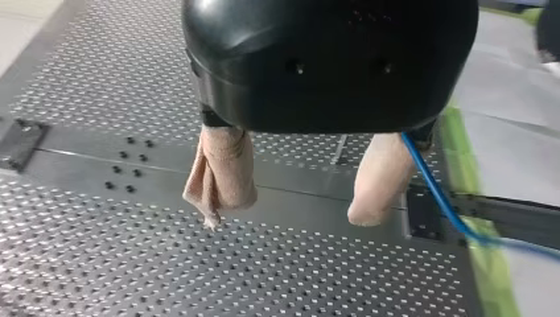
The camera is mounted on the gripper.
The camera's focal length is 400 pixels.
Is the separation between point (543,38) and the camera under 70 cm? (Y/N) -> N
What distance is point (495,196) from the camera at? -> approx. 67.3 cm
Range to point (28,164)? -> approx. 59.2 cm
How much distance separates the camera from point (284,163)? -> approx. 65.7 cm
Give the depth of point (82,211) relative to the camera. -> approx. 55.6 cm
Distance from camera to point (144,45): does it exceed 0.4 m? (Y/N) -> Y
